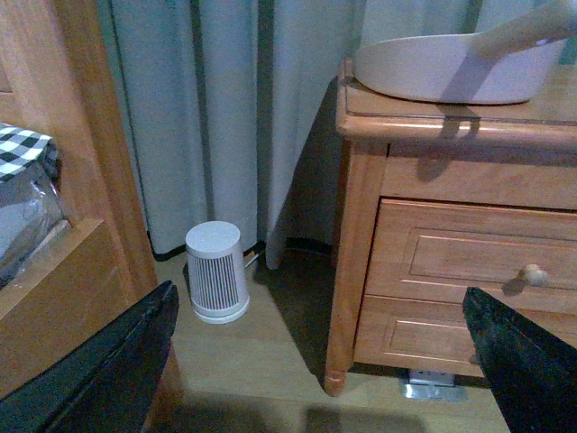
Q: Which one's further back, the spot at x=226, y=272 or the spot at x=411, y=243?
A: Farther: the spot at x=226, y=272
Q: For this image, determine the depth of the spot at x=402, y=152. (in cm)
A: I'd say 36.9 cm.
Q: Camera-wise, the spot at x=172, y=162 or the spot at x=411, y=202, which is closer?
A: Going with the spot at x=411, y=202.
